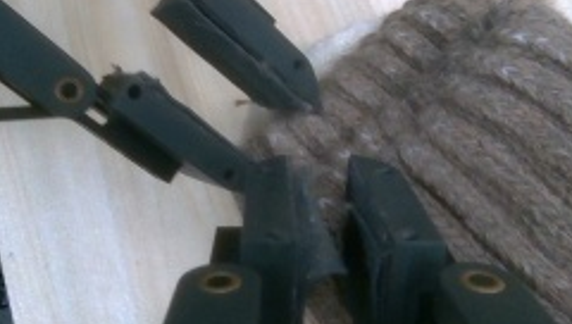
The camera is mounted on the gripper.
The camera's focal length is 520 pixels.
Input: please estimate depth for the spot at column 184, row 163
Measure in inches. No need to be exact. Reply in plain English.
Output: The spot at column 184, row 163 has a depth from the camera of 5 inches.
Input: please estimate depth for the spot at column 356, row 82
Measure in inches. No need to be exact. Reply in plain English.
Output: The spot at column 356, row 82 has a depth from the camera of 5 inches.
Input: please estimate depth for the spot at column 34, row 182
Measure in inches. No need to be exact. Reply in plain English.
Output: The spot at column 34, row 182 has a depth from the camera of 7 inches.
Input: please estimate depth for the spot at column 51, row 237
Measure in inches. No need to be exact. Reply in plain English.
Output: The spot at column 51, row 237 has a depth from the camera of 7 inches.
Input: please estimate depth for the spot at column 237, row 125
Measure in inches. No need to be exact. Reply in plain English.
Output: The spot at column 237, row 125 has a depth from the camera of 7 inches.
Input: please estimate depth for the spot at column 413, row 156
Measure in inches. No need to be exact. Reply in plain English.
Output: The spot at column 413, row 156 has a depth from the camera of 5 inches.
